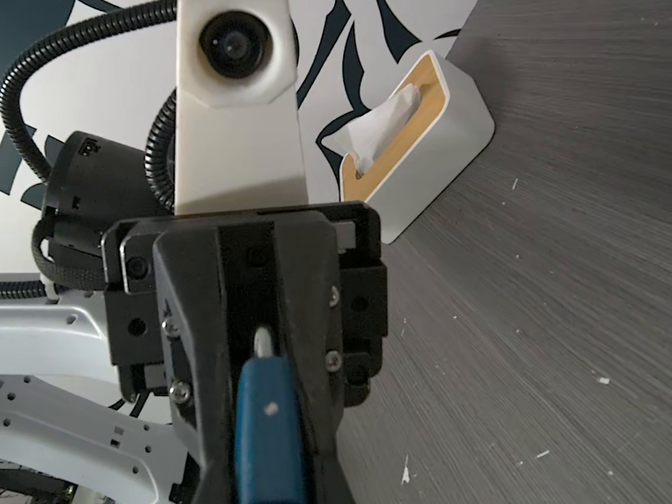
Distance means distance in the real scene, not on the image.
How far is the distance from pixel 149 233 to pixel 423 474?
0.332 meters

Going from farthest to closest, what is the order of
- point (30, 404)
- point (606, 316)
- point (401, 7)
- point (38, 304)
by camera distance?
1. point (401, 7)
2. point (30, 404)
3. point (606, 316)
4. point (38, 304)

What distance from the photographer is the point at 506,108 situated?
49.8 cm

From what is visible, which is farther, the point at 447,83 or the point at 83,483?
the point at 447,83

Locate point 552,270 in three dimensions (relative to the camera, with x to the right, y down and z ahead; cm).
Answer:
(15.3, 1.0, 38.3)

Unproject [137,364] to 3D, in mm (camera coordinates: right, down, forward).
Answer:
(-71, 37, 173)

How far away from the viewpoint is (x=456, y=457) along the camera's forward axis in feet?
1.288

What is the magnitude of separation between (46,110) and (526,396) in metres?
0.614

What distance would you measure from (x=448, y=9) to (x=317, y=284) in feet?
2.176

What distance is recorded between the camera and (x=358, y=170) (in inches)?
23.16

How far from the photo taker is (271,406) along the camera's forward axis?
94 millimetres

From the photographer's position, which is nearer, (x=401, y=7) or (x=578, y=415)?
(x=578, y=415)

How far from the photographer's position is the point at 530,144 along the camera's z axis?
0.449 m

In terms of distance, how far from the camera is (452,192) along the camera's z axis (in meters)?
0.524

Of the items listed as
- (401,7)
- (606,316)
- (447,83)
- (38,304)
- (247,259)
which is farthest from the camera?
(401,7)

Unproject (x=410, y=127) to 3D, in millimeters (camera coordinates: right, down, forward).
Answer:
(74, -122, 516)

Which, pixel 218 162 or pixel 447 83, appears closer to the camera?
pixel 218 162

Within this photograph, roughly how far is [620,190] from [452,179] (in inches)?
7.24

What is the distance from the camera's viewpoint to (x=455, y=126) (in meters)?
0.483

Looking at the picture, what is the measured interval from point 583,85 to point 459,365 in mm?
237

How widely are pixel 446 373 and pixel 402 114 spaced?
246 mm

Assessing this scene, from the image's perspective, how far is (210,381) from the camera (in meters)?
0.111

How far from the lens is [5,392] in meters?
0.372
